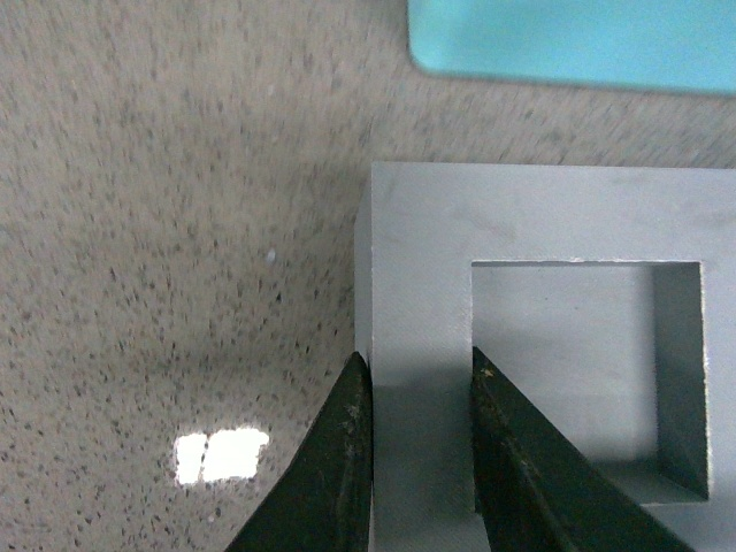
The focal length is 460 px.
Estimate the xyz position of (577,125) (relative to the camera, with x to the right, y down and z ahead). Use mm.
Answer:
(102, -76, 220)

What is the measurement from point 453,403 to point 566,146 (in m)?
0.176

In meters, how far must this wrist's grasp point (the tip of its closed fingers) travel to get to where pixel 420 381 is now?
0.014

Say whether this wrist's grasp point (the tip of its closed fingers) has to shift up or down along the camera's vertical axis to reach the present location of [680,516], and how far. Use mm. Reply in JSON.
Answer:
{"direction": "down", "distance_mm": 29}

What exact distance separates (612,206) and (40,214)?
0.198 meters

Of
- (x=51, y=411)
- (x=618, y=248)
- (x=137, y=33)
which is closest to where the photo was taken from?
(x=618, y=248)

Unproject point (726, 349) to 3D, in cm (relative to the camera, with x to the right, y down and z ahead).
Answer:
(7.4, 1.4, 9.3)

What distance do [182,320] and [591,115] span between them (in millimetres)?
211

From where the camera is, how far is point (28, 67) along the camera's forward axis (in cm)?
18.4

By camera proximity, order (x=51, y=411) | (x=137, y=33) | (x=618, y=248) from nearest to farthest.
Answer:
(x=618, y=248) < (x=51, y=411) < (x=137, y=33)

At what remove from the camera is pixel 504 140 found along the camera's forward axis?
213mm

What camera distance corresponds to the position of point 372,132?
0.668ft

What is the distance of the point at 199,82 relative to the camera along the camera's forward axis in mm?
194

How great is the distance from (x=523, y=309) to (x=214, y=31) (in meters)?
0.179

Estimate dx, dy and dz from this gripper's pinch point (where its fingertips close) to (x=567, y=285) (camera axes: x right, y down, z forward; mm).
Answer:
(37, -18, 6)

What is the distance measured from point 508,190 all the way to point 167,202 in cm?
14.6

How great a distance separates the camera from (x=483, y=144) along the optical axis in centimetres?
21.1

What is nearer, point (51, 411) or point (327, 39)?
point (51, 411)

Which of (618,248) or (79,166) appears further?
(79,166)

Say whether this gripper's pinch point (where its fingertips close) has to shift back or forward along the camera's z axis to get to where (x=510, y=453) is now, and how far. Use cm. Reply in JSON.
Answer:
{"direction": "back", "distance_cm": 3.0}

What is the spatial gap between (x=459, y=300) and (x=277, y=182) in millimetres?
128

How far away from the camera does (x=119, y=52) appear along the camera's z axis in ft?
0.625

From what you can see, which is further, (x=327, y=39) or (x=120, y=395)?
(x=327, y=39)

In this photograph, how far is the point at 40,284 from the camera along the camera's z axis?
0.578ft

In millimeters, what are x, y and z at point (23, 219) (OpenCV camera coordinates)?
(-134, -25, 178)

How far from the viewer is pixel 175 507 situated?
175 millimetres

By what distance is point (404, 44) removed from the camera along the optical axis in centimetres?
21.1
